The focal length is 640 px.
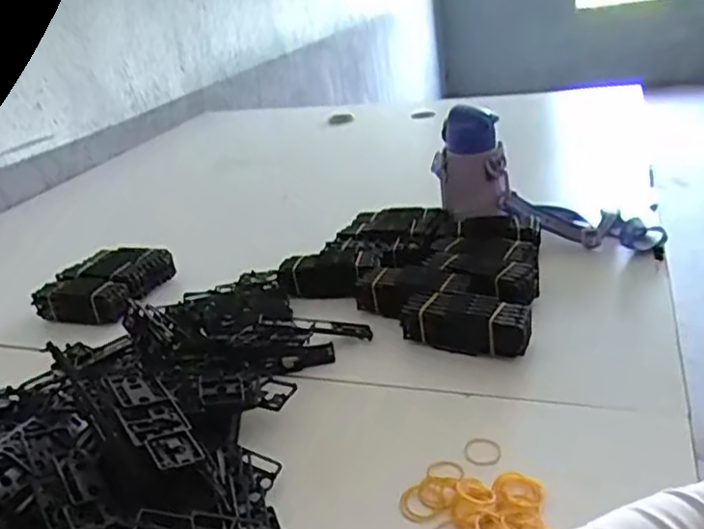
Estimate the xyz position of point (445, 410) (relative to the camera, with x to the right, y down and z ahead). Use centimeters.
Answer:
(8.8, 13.8, 61.1)

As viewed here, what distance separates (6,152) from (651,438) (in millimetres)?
1332

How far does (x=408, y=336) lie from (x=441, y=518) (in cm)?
24.4

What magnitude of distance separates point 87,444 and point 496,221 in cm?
55.1

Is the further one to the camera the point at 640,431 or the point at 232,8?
the point at 232,8

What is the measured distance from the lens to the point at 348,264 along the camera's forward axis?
771 mm

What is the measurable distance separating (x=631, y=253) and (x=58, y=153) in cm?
125.4

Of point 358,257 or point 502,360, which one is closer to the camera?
point 502,360

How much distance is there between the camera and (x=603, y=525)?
292 millimetres

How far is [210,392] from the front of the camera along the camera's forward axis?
562 millimetres

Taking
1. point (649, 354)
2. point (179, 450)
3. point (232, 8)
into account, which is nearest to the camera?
point (179, 450)

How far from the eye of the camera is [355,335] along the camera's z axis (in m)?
0.701

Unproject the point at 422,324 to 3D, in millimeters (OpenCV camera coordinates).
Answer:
(74, 63, 672)

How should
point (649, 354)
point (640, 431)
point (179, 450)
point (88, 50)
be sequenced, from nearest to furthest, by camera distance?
1. point (179, 450)
2. point (640, 431)
3. point (649, 354)
4. point (88, 50)

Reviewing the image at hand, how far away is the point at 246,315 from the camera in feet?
2.460

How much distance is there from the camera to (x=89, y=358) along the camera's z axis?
697 millimetres

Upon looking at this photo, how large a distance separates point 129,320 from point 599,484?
21.33 inches

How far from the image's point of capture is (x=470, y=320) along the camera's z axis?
2.098 ft

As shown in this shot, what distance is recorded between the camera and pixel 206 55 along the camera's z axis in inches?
81.29

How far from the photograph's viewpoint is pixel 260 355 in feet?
2.114

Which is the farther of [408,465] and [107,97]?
[107,97]

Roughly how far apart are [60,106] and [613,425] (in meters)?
1.374

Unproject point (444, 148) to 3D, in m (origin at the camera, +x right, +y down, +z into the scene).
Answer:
(0.134, -0.169, 0.937)
